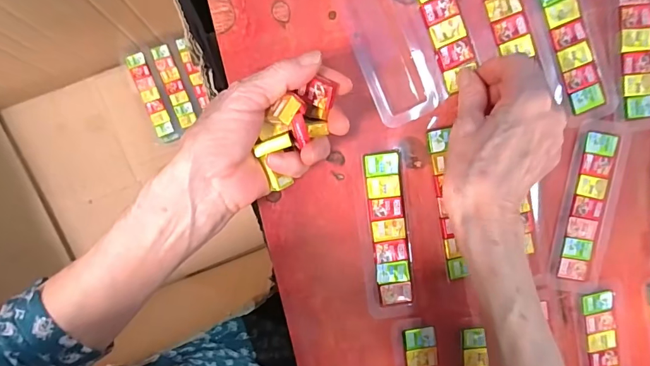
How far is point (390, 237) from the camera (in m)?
0.31
